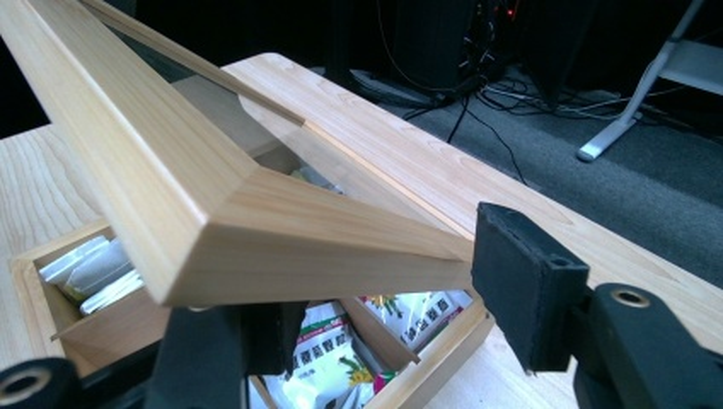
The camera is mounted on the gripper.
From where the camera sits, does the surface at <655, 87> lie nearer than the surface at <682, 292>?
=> No
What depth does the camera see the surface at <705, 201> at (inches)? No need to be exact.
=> I'd say 53 inches.
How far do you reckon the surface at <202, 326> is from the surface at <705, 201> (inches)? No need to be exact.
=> About 72 inches.
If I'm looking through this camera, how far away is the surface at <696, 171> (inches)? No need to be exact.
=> 58 inches from the camera.
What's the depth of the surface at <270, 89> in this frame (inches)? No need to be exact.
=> Around 22 inches.
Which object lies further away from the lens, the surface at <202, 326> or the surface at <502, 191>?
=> It's the surface at <502, 191>.
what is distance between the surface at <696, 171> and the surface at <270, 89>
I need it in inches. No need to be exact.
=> roughly 69 inches
